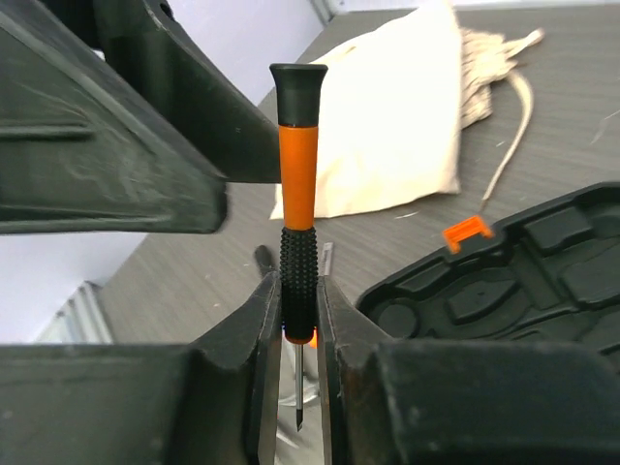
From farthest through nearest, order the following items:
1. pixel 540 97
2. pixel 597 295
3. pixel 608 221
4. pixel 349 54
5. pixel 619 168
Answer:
pixel 349 54, pixel 540 97, pixel 619 168, pixel 608 221, pixel 597 295

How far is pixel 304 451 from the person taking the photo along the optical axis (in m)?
0.342

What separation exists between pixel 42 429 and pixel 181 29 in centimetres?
14.9

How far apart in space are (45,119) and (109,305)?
0.633 metres

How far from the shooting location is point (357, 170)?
46.0cm

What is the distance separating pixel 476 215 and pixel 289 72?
32.1 cm

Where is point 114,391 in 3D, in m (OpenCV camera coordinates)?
(-0.016, 0.013, 0.032)

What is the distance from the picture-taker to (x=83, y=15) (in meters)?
0.134

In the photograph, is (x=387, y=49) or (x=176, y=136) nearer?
(x=176, y=136)

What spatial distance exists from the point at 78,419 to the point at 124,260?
790mm

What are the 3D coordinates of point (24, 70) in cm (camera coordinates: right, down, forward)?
(-6.1, -3.6, 8.2)

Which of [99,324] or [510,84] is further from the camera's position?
[99,324]

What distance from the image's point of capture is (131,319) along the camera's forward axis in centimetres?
58.7

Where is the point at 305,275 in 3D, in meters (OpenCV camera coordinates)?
(0.000, 0.013, 0.124)

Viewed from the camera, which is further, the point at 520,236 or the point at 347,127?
the point at 347,127

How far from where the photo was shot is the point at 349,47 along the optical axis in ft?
1.753

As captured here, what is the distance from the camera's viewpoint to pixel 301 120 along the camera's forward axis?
10.3 cm

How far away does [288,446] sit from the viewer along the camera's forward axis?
35.2 cm

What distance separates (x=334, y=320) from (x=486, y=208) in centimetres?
32.7

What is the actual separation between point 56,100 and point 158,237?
0.623m

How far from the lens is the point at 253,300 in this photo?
0.112 metres

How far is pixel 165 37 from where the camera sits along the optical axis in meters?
0.131

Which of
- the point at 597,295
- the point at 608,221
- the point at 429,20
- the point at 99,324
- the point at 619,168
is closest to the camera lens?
the point at 597,295
